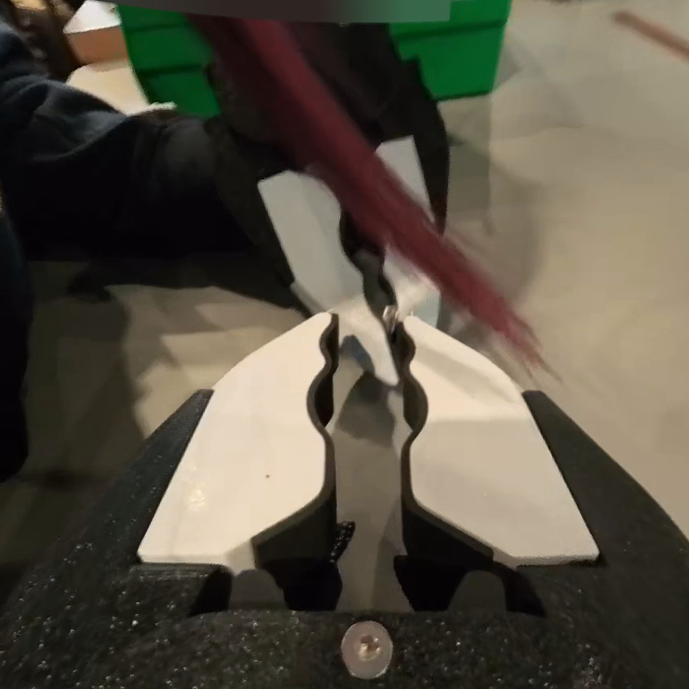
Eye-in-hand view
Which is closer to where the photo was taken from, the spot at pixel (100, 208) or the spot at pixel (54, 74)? spot at pixel (100, 208)
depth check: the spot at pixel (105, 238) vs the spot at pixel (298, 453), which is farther spot at pixel (105, 238)
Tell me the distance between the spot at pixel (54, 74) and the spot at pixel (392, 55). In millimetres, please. 1011
